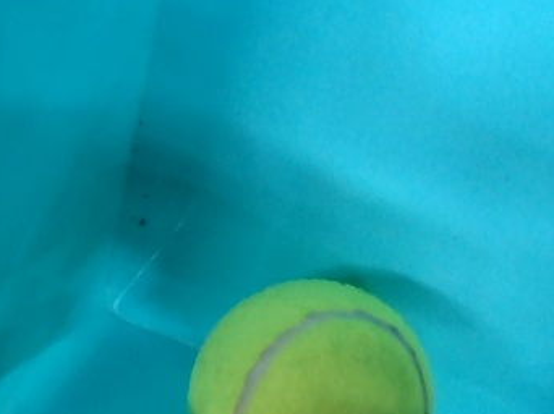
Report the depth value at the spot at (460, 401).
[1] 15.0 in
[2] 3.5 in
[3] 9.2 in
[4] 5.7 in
[3] 9.2 in

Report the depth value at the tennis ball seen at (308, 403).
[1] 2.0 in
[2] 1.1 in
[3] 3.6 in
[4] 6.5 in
[4] 6.5 in

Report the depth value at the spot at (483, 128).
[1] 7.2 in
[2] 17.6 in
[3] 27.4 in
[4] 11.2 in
[1] 7.2 in

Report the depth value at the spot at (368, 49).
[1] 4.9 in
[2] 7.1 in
[2] 7.1 in

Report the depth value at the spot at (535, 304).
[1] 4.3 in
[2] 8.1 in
[2] 8.1 in

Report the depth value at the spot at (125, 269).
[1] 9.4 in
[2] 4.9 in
[1] 9.4 in

